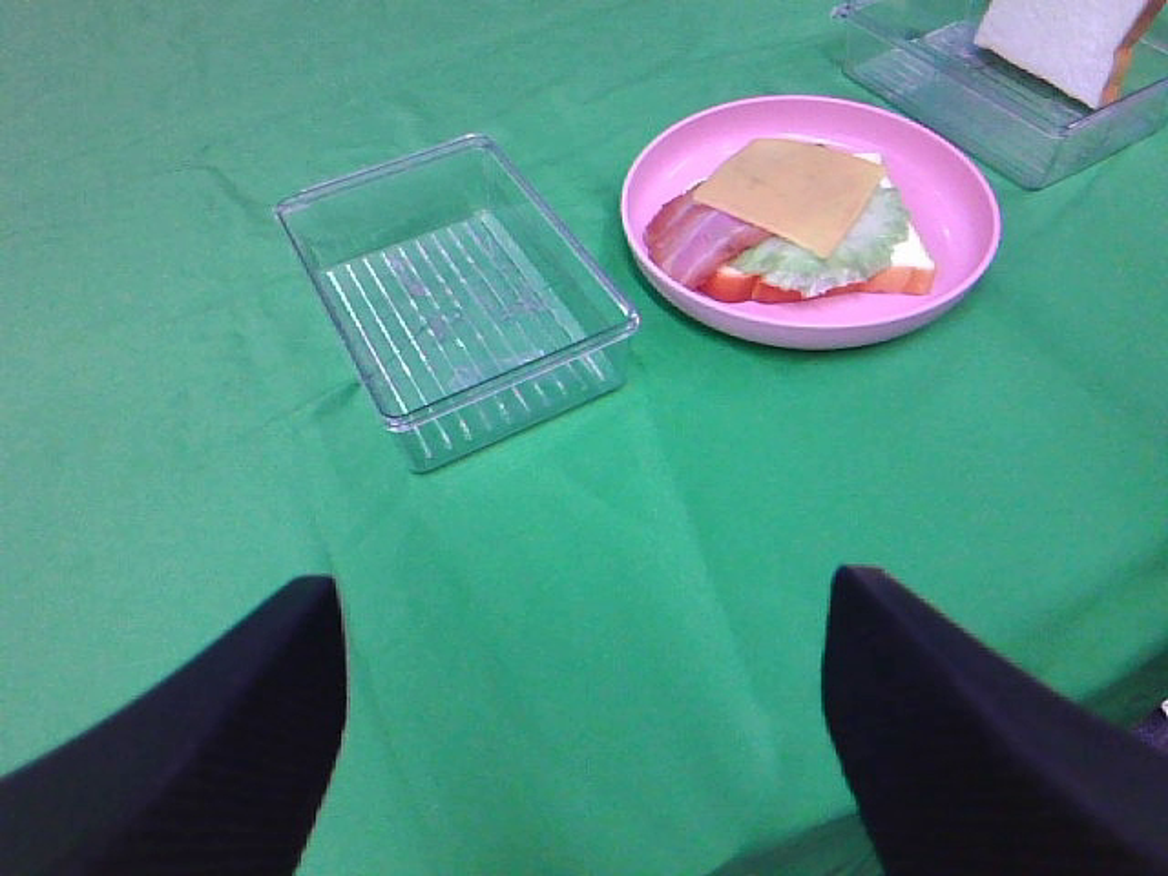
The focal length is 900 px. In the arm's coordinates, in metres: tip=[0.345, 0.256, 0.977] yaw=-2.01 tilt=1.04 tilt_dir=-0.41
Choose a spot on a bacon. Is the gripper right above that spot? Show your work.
Bacon: at (690, 238)
Going straight down, the gripper lands: below the image
Error right in the image ≈ 0.057 m
Error up in the image ≈ 0.334 m
Image right, in the arm's axes = (cos(yaw), sin(yaw)) = (cos(-2.01), sin(-2.01)) = (-0.425, -0.905)
Image up, in the arm's axes = (-sin(yaw), cos(yaw)) = (0.905, -0.425)
Move = error right × image right + error up × image up = 0.057 × (-0.425, -0.905) + 0.334 × (0.905, -0.425) = (0.278, -0.194) m
Target = tip + move = (0.345, 0.256) + (0.278, -0.194) = (0.623, 0.062) m
Length of the move = √(0.278² + (-0.194)²) = 0.339 m
Lined up (within 0.02 m)? 0.339 ≥ 0.02, so no
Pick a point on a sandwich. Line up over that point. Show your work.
Sandwich: at (796, 219)
Going straight down, the gripper lands: below the image
Error right in the image ≈ 0.116 m
Error up in the image ≈ 0.342 m
Image right, in the arm's axes = (cos(yaw), sin(yaw)) = (cos(-2.01), sin(-2.01)) = (-0.425, -0.905)
Image up, in the arm's axes = (-sin(yaw), cos(yaw)) = (0.905, -0.425)
Move = error right × image right + error up × image up = 0.116 × (-0.425, -0.905) + 0.342 × (0.905, -0.425) = (0.260, -0.250) m
Target = tip + move = (0.345, 0.256) + (0.260, -0.250) = (0.605, 0.006) m
Length of the move = √(0.260² + (-0.250)²) = 0.361 m
Lined up to begin with (within 0.02 m)? 0.361 ≥ 0.02, so no
